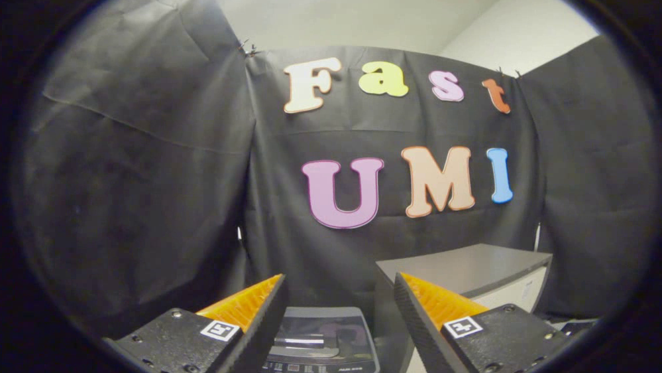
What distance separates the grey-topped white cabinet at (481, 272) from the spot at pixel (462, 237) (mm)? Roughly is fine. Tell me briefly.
Straight line: 342 millimeters.

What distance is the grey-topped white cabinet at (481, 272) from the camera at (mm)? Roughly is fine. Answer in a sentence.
It's 284 millimeters away.

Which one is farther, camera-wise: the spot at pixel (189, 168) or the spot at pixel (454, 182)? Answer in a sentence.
The spot at pixel (454, 182) is the farther one.

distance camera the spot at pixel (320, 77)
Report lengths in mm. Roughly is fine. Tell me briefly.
672 millimeters from the camera.

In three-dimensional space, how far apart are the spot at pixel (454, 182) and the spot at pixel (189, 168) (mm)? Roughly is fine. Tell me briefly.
Best guess: 742 millimeters.

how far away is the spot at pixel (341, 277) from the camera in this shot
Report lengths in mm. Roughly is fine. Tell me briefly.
589 millimeters or so.

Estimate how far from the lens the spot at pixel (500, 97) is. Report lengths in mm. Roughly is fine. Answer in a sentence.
The spot at pixel (500, 97) sits about 635 millimeters away.

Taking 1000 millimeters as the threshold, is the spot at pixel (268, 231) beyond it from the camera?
nope

